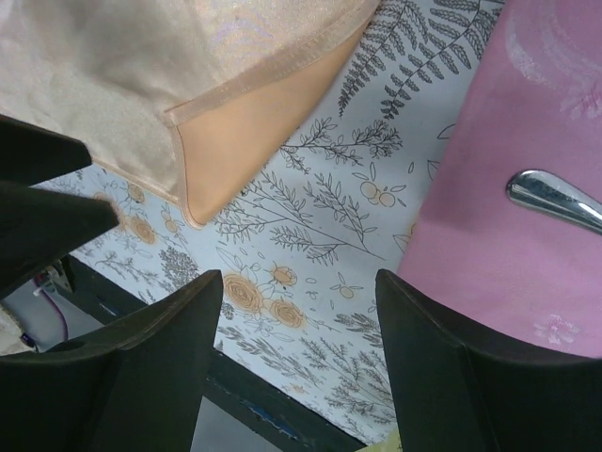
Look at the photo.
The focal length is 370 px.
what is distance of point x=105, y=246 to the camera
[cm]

Approximately 37.3 centimeters.

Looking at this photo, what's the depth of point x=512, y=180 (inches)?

Approximately 5.8 inches.

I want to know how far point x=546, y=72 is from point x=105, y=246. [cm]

Approximately 38.3 centimeters.

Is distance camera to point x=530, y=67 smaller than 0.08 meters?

Nope.

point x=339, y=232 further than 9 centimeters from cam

Yep.

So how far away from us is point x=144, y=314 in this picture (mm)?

Approximately 96 millimeters.

